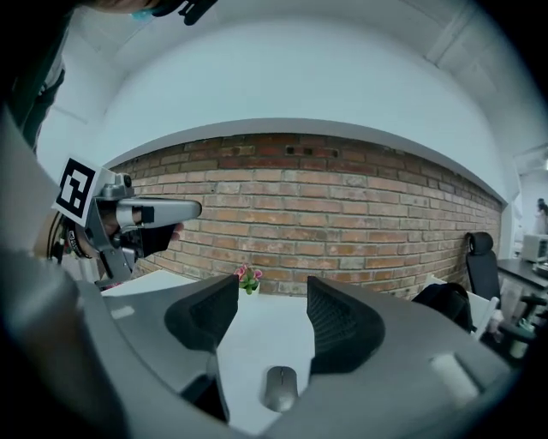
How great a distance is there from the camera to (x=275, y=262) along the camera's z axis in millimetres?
515

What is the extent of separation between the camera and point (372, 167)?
474 millimetres

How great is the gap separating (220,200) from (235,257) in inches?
10.20

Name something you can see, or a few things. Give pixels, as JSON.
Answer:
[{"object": "computer mouse", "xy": [281, 387]}]

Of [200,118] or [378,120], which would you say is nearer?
[378,120]

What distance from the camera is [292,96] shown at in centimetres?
37.9

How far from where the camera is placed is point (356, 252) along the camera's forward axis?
0.478m

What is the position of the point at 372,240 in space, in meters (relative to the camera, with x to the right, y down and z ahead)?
(0.416, 0.103, 0.471)

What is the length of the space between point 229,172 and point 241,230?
25.9cm

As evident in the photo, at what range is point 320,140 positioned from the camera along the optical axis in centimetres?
50.0

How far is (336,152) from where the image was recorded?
0.493 m

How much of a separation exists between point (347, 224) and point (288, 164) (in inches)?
13.61

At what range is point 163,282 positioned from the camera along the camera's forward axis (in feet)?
1.511

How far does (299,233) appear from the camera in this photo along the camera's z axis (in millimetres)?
506

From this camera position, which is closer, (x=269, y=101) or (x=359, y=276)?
(x=269, y=101)

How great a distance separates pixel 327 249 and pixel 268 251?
240mm

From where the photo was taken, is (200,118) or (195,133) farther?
(195,133)

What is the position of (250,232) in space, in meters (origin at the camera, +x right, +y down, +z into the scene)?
(-0.098, 0.068, 0.528)
